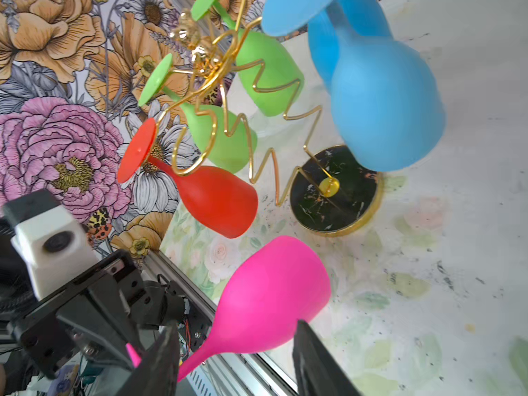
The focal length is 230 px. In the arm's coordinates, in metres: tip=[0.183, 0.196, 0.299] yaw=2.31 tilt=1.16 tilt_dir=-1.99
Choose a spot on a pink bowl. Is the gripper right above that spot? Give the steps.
Pink bowl: pixel (272, 289)
Going straight down, the gripper lands at: (399, 340)
Offset right in the image ≈ -0.043 m
Offset up in the image ≈ 0.035 m
Image right, in the arm's axes = (cos(yaw), sin(yaw)) = (cos(2.31), sin(2.31)) = (-0.674, 0.739)
Image up, in the arm's axes = (-sin(yaw), cos(yaw)) = (-0.739, -0.674)
Move = offset right × image right + offset up × image up = -0.043 × (-0.674, 0.739) + 0.035 × (-0.739, -0.674) = (0.003, -0.055) m
Target = tip + move = (0.183, 0.196) + (0.003, -0.055) = (0.186, 0.141) m
Distance to move = √(0.003² + (-0.055)²) = 0.055 m
Lined up (within 0.02 m)? 0.055 ≥ 0.02, so no
